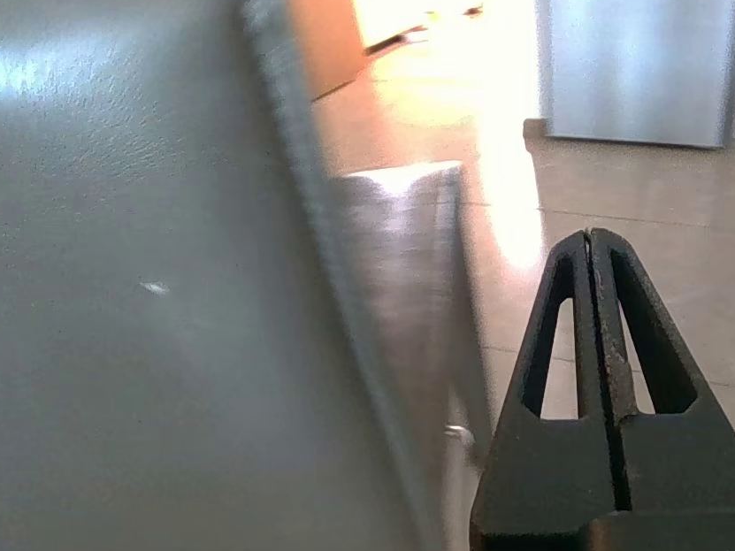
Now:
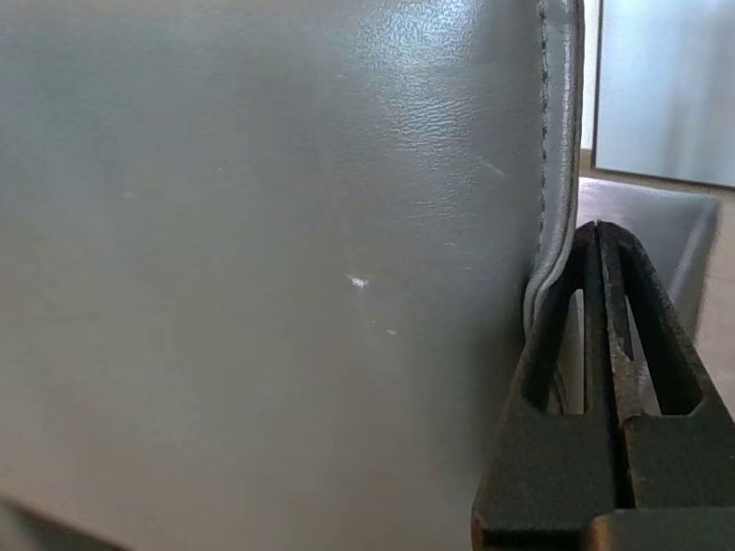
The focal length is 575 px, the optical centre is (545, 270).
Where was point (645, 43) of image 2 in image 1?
[584, 18]
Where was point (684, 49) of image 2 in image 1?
[620, 20]
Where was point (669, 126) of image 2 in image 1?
[614, 93]
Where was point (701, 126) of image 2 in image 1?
[642, 91]
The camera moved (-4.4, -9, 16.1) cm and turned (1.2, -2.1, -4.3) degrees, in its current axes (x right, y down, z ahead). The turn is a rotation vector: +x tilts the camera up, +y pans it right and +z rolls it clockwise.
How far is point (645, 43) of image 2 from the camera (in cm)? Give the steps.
Match in image 1: (584, 18)
Lens distortion: small
Corrected for the turn = (584, 18) rotated by (-1.2, 2.1, 4.3) degrees = (623, 36)
Parallax in x = 623 - 645 = -22 px
Pixels from centre = 623 - 545 = 78 px
Depth = (focal length * move right - pixels from centre * move ahead) / parallax = (575 * (-4.4) - 78 * 16.1) / (-22) = (-2530 - 1255.8) / (-22) = -3785.8 / (-22) = 172.1 cm
